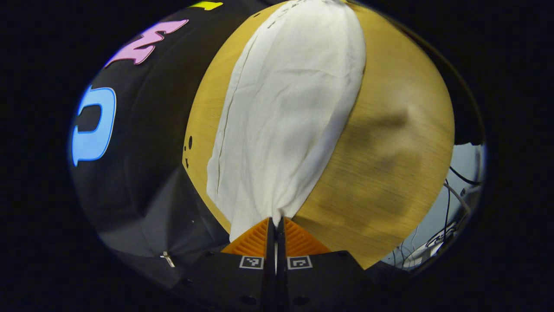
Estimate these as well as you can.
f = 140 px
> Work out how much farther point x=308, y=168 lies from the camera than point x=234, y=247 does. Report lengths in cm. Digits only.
4.3
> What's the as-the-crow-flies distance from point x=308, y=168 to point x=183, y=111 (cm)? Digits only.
60.3
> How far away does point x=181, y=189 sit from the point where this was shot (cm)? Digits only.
54.2
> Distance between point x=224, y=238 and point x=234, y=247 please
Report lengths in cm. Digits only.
52.1
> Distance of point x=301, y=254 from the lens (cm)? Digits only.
7.1
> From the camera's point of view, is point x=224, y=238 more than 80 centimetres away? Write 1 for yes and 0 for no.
0
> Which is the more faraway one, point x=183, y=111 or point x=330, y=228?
point x=183, y=111
